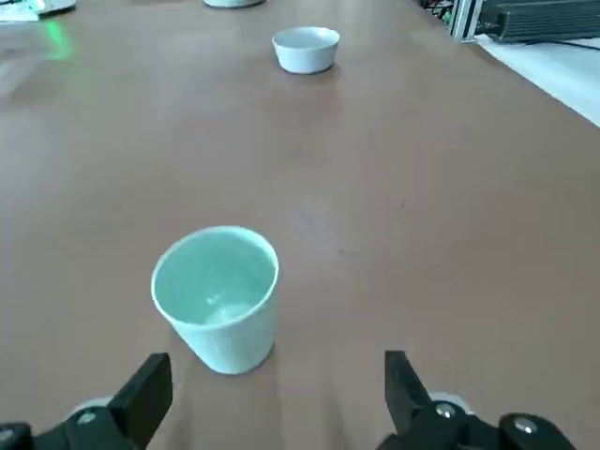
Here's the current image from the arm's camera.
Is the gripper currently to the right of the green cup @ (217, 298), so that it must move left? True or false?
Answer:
True.
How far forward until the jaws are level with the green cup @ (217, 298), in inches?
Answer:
Roughly 4.9 in.
